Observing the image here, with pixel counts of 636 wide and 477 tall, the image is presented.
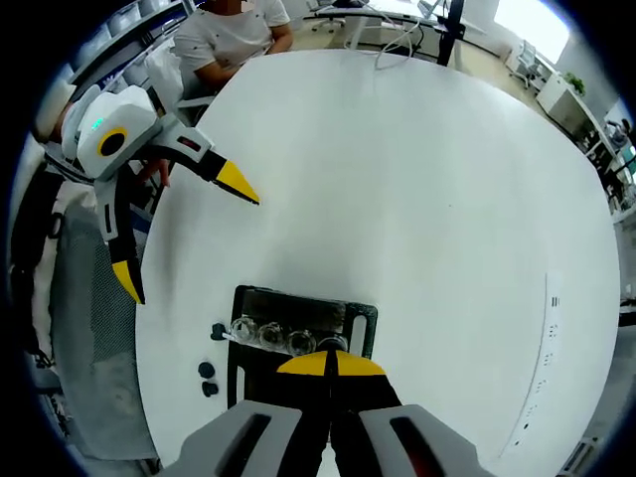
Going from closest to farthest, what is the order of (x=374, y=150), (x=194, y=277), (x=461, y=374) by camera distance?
(x=461, y=374)
(x=194, y=277)
(x=374, y=150)

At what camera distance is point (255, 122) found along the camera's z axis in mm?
254

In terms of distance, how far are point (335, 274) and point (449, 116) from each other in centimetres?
30.0

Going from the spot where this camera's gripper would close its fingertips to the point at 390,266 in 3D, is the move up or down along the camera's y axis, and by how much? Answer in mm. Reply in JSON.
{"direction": "up", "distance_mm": 47}

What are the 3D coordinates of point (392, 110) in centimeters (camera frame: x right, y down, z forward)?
(9.1, -20.3, 24.4)

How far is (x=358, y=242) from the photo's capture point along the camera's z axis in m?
0.20

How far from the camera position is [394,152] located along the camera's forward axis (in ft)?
0.74

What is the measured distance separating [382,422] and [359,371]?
0.04m

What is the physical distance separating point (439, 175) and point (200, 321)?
1.063 ft

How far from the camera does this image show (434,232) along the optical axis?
0.20m

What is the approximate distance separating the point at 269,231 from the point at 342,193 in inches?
3.36

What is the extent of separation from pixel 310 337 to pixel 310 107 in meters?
0.29

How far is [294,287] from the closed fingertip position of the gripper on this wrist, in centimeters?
8.4

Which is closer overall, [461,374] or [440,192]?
[461,374]

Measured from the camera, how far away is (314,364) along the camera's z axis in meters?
0.09

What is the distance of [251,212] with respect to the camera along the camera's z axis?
8.57 inches

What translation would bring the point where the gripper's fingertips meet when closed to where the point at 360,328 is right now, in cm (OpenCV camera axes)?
(2.4, 0.8, 5.5)

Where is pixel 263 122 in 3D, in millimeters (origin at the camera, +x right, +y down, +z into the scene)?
(-94, -186, 252)

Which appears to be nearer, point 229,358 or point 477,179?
point 229,358

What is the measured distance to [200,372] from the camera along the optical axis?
0.17m

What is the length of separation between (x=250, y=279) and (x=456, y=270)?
0.692ft

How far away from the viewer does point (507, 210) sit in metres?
0.20

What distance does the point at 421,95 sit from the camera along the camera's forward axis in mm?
253

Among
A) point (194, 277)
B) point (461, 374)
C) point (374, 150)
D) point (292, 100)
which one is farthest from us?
point (292, 100)

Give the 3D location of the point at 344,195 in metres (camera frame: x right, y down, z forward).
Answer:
(0.016, -0.059, 0.215)

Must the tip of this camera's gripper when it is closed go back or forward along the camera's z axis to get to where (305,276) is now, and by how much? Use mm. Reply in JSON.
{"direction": "forward", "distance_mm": 72}

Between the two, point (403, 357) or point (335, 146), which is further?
point (335, 146)
